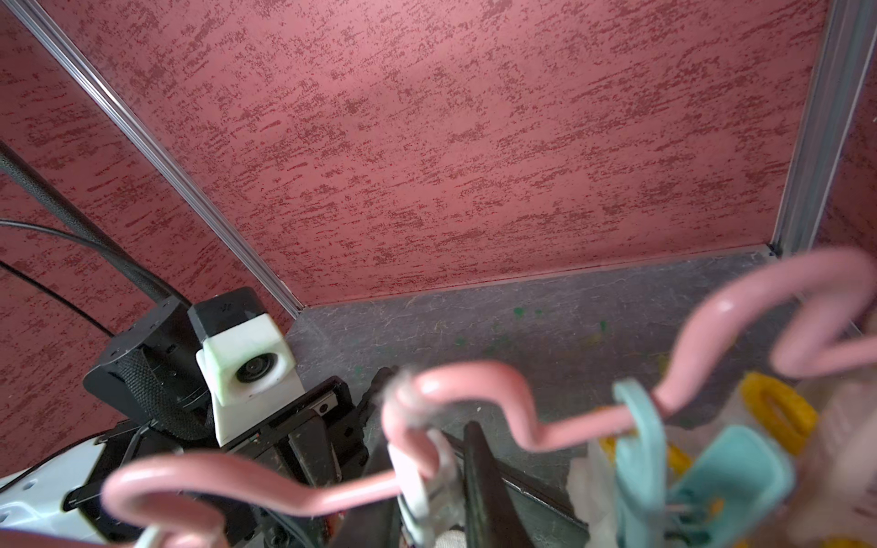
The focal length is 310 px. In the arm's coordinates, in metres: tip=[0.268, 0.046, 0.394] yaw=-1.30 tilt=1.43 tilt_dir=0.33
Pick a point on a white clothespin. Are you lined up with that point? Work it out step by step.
White clothespin: pixel (417, 482)
Going straight down, the gripper lands at: (435, 443)
Error right in the picture ≈ 0.004 m
Error up in the picture ≈ -0.018 m
Picture right, in the arm's axes = (cos(yaw), sin(yaw)) = (cos(-1.30), sin(-1.30)) = (0.267, -0.964)
Picture up, in the arm's axes = (-sin(yaw), cos(yaw)) = (0.964, 0.267)
Move = error right × picture right + error up × picture up = 0.004 × (0.267, -0.964) + (-0.018) × (0.964, 0.267) = (-0.016, -0.009) m
New position = tip + move = (0.268, 0.046) + (-0.016, -0.009) = (0.252, 0.037) m
Length of the move = √((-0.016)² + (-0.009)²) = 0.018 m
Lined up (within 0.02 m)? 0.018 < 0.02, so yes
